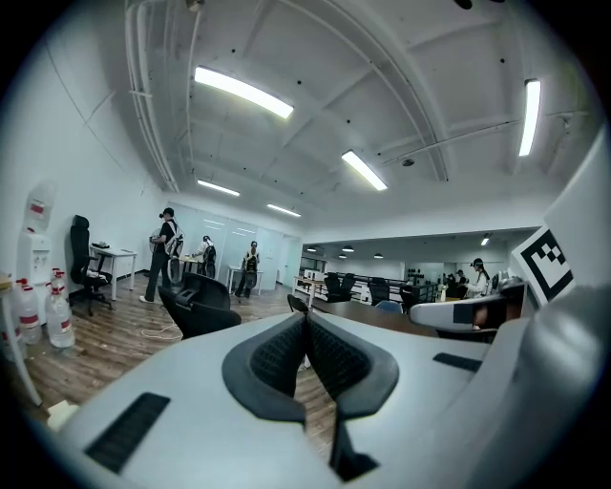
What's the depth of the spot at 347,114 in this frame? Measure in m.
2.30 m.
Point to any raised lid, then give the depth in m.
I can't see the raised lid here.
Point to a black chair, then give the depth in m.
199,305, 0.63 m
